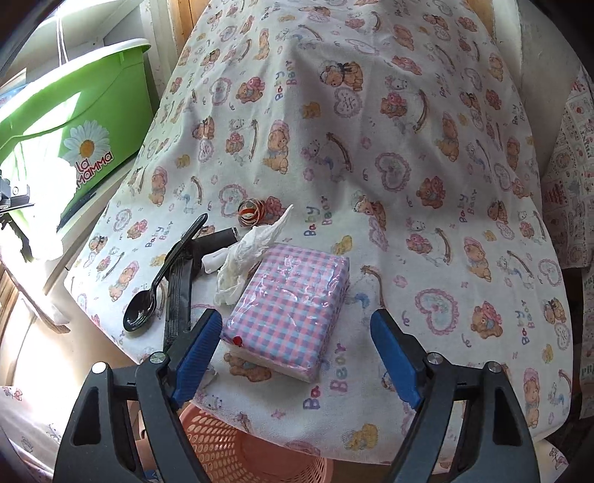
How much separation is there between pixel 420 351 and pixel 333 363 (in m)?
0.055

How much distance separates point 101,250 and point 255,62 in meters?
0.285

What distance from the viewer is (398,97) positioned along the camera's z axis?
14.9 centimetres

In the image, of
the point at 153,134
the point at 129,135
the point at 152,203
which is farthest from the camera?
the point at 129,135

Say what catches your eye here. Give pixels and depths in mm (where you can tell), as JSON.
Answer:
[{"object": "crumpled white tissue", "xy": [241, 260], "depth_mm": 141}, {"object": "black plastic spoon", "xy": [149, 297], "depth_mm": 147}, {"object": "small orange-red curl", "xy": [251, 214], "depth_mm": 199}, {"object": "pink basket", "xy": [230, 446]}, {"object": "black fork", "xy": [178, 294], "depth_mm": 148}, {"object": "pink-and-blue checked tissue pack", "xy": [293, 308], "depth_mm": 114}]

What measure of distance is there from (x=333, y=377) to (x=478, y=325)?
10.7 centimetres

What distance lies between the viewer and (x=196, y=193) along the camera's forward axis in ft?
0.758

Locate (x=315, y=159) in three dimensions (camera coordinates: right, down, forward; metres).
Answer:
(0.016, -0.077, 0.181)

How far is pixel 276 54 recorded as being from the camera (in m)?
0.158

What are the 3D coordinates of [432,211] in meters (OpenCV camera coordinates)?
(0.126, -0.036, 0.183)

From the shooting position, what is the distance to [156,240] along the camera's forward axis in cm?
20.8

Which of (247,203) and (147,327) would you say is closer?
(147,327)

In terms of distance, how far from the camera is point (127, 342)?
13.1 cm

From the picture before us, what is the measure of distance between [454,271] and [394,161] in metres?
0.107

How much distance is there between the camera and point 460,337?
0.112 m

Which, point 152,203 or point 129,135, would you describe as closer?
point 152,203

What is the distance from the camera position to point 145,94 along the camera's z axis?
1.113 ft

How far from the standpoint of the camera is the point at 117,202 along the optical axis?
24.8 cm
